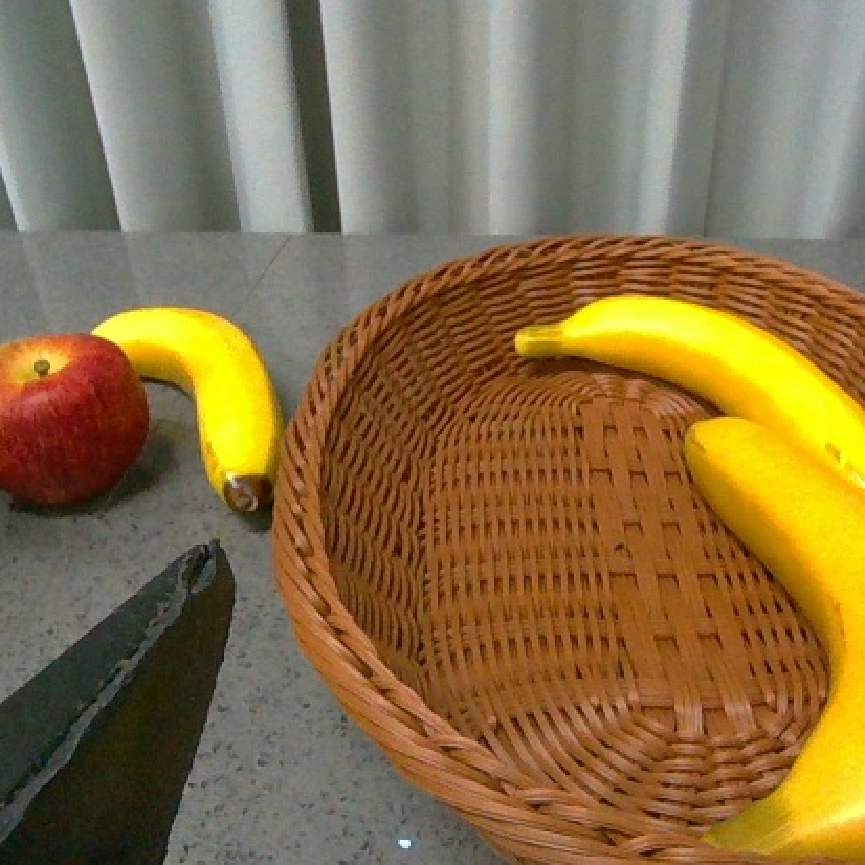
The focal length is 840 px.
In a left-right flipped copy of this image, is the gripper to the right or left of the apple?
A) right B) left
B)
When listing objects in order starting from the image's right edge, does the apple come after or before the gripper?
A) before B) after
B)
